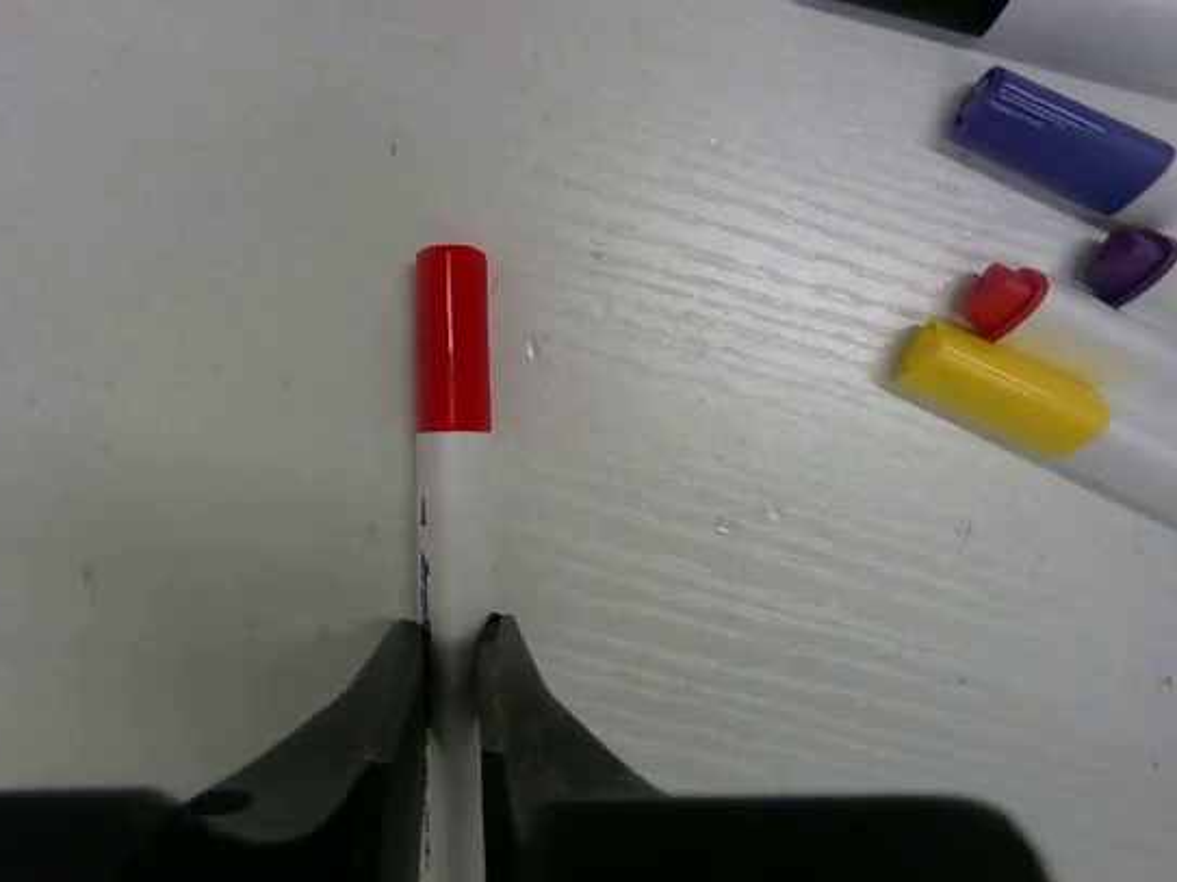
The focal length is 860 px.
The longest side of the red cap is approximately 1.2 inches.
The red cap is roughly 0.5 inches across.
